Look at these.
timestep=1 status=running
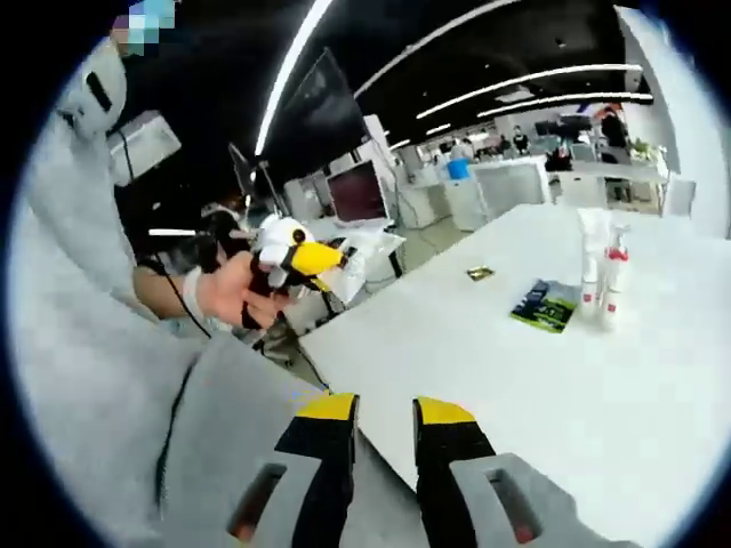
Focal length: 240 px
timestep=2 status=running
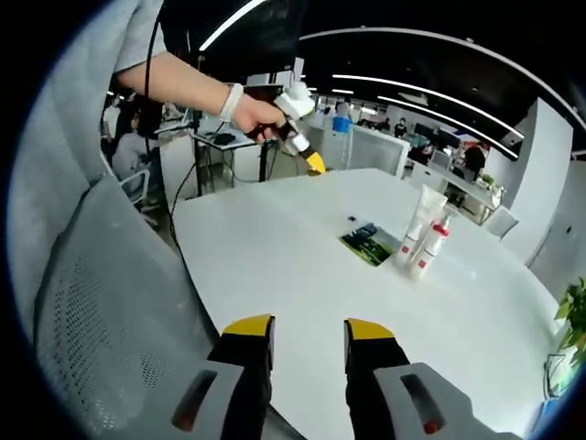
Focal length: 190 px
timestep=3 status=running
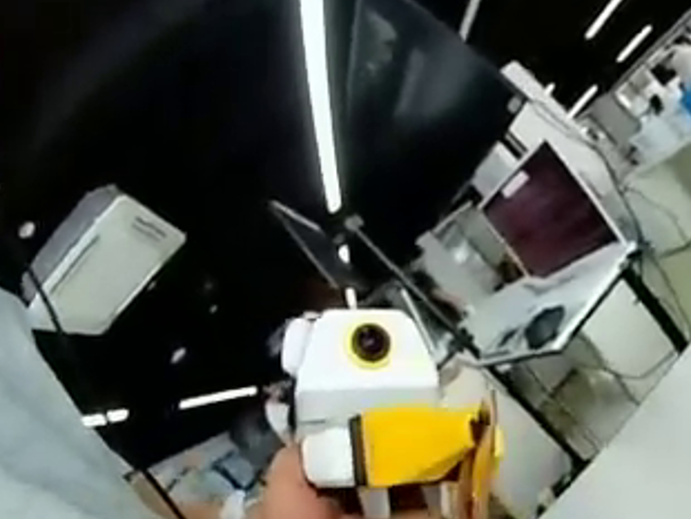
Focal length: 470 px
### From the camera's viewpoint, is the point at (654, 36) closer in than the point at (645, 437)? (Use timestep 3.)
no

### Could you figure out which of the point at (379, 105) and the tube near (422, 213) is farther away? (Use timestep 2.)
the point at (379, 105)

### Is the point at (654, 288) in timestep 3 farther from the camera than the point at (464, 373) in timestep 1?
yes

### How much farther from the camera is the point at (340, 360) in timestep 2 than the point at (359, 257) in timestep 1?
1.4 inches

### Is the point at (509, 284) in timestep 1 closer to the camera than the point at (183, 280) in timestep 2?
no

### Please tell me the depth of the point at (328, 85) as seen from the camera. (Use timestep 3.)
127.4 inches

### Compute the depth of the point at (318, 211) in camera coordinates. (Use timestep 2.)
21.7 inches

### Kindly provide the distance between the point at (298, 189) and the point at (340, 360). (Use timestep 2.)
21.4 inches

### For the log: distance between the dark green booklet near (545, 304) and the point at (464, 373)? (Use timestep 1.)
8.7 inches

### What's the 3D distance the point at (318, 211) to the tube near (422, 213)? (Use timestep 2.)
11.4 inches

